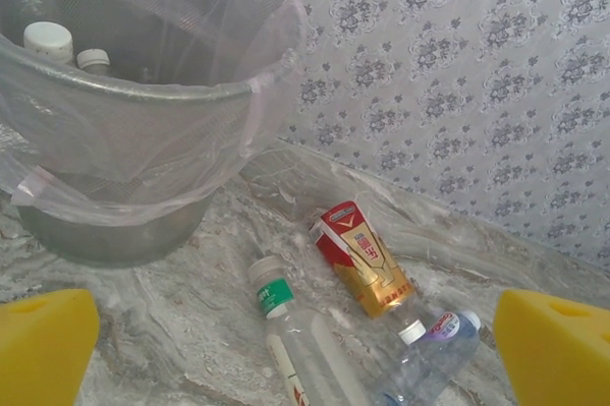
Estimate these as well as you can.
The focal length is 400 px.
TCP delta to the bottle near column 312, row 364 = 1.9 centimeters to the right / 27.4 centimeters down / 19.7 centimeters forward.
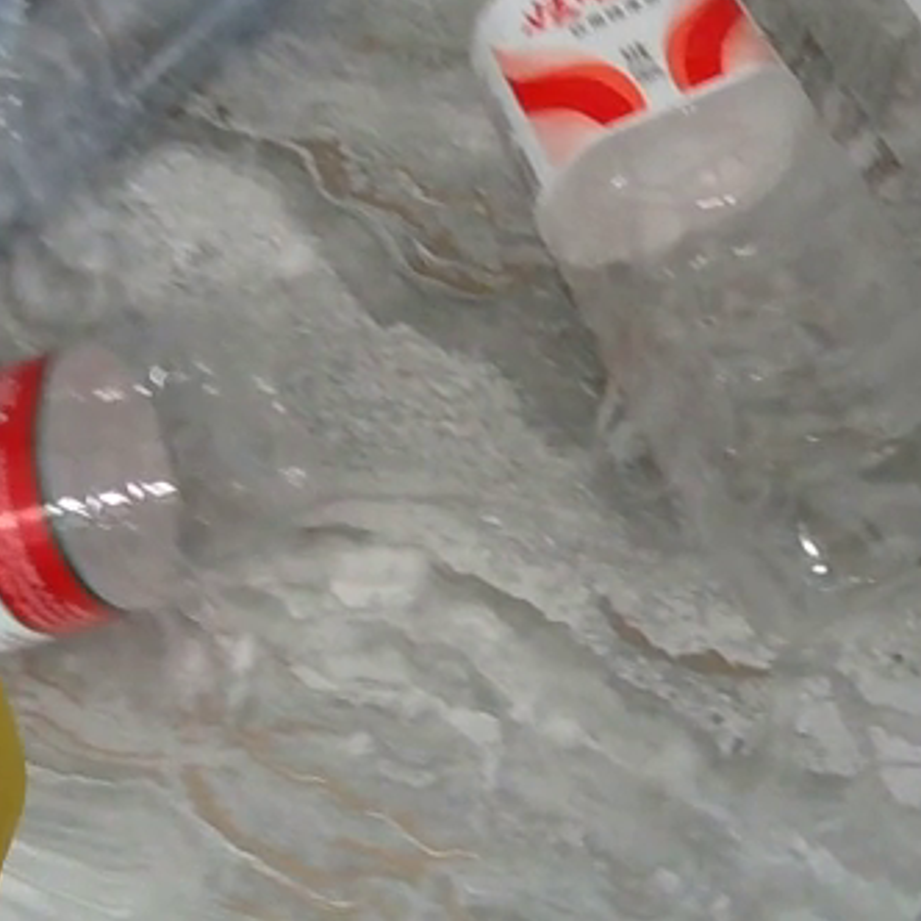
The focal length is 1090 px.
TCP delta to the bottle near column 87, row 34 = 12.8 centimeters to the left / 1.1 centimeters up / 23.9 centimeters forward.
